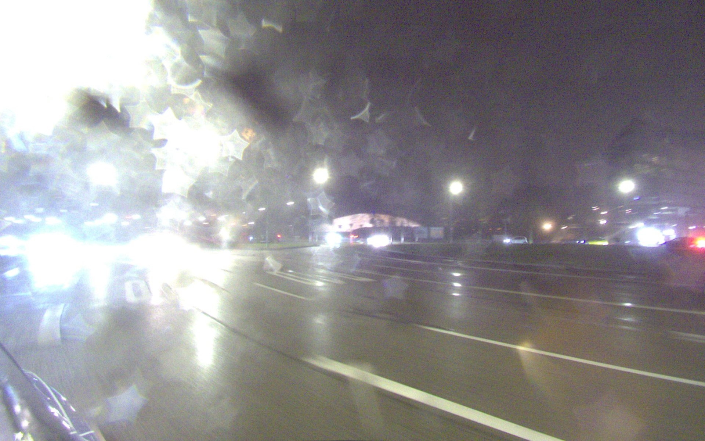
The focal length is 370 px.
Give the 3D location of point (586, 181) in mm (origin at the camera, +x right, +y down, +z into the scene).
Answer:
(42673, -6523, 65173)

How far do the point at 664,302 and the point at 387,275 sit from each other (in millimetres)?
6932

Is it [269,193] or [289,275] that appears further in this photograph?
[269,193]

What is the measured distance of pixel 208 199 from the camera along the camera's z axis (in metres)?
46.3

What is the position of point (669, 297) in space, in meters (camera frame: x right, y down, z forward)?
(6.84, 1.62, 7.76)

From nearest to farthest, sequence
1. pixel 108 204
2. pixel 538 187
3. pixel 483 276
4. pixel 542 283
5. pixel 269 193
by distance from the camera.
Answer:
pixel 542 283 < pixel 483 276 < pixel 269 193 < pixel 108 204 < pixel 538 187

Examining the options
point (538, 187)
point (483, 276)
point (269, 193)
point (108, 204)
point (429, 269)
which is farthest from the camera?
point (538, 187)

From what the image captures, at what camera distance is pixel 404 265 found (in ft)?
51.2

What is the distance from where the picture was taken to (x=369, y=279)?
11.0 m

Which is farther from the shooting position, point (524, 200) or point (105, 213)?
point (524, 200)

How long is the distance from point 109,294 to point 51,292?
1.68m

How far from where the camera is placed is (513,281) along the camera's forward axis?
34.3 feet

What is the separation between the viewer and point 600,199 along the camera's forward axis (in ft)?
210

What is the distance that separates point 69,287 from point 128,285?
149cm

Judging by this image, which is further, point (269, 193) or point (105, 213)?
point (105, 213)

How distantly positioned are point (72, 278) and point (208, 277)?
4.56 meters

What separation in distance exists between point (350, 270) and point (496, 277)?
5.04 m

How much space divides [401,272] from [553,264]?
5961 mm

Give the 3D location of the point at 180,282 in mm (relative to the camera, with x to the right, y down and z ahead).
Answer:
(-4967, 1841, 10951)

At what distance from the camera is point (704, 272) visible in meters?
11.0

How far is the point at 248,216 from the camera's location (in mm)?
54045

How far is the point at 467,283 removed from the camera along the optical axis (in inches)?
393

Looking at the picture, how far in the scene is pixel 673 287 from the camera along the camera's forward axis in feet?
30.9
